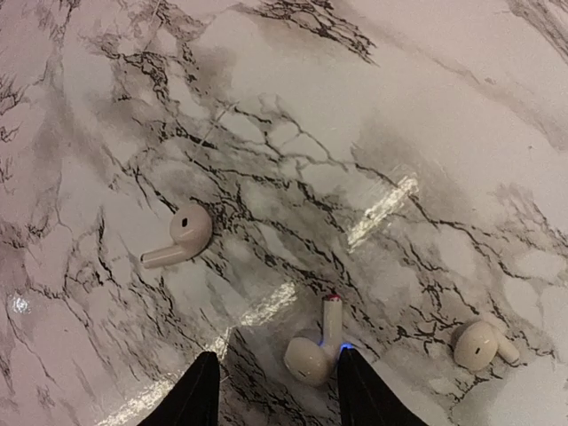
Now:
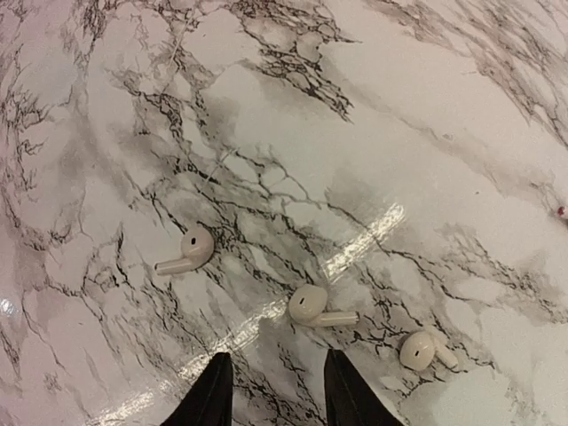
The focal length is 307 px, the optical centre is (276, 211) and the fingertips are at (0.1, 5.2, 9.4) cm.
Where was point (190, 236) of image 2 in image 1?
[180, 217]
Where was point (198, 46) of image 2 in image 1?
out of view
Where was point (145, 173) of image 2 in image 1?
[126, 145]
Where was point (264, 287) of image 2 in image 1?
[281, 276]
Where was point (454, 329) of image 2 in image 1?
[514, 315]
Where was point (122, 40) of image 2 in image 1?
[99, 4]
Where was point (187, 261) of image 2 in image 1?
[179, 249]
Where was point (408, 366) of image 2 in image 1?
[463, 365]
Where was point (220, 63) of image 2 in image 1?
[210, 11]
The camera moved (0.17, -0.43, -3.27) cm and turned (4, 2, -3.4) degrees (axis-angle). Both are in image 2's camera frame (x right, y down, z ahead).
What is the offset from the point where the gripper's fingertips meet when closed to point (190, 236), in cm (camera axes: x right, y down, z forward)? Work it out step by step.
Match in image 1: (180, 217)
Lens distortion: small
Corrected for the turn = (180, 217) rotated by (-4, -2, 3.4) degrees = (167, 233)
Parallax in x = 167 - 190 = -23 px
Pixels from centre = 167 - 276 = -109 px
Depth = (focal length * move right - pixels from centre * move ahead) / parallax = (307 * 0.17 - (-109) * (-3.27)) / (-23) = (52.19 - 356.43) / (-23) = -304.24 / (-23) = 13.2 cm
Right of the camera = (x - centre x) * depth / focal length = (190 - 276) * 13.2 / 307 = -3.7 cm
Down from the camera = (y - centre y) * depth / focal length = (236 - 211) * 13.2 / 307 = 1.1 cm
From the fingertips = (right, down, depth) - fingertips = (-3.7, 1.1, 13.2) - (0.1, 5.2, 9.4) = (-3.8, -4.1, 3.8) cm
Between the fingers? no
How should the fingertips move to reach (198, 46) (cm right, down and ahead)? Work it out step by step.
Match in image 1: out of view, so can't triangulate
Estimated depth: about 17.3 cm
Right of the camera: about -5.0 cm
Down from the camera: about -10.5 cm
From the fingertips = (right, down, depth) - fingertips = (-5.0, -10.5, 17.3) - (0.1, 5.2, 9.4) = (-5.1, -15.7, 7.9) cm
Between the fingers? no
